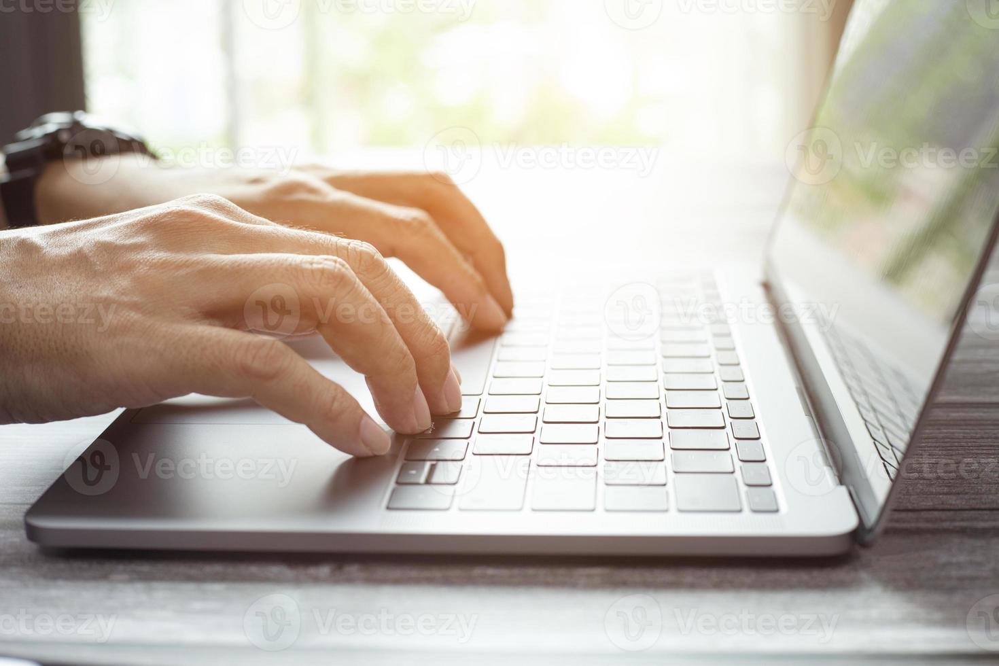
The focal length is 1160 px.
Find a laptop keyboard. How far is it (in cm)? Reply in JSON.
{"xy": [597, 414], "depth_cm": 36.7}
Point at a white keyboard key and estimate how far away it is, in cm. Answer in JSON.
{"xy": [495, 483], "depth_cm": 32.1}
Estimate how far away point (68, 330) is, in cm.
33.9
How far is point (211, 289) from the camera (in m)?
0.347
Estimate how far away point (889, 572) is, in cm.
29.8
